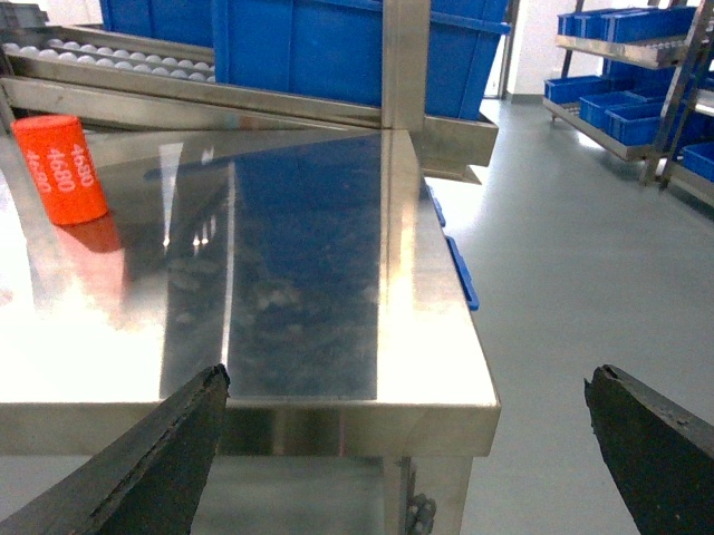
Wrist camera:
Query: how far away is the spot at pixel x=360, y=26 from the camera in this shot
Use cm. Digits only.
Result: 69.7
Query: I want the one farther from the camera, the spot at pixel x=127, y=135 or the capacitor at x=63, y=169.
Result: spot at pixel x=127, y=135
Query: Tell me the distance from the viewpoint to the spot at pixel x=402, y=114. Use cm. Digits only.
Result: 68.1
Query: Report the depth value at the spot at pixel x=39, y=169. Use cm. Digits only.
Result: 35.8
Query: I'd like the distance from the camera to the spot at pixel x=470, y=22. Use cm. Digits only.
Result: 68.9
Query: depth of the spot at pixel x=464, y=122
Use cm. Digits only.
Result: 73.8
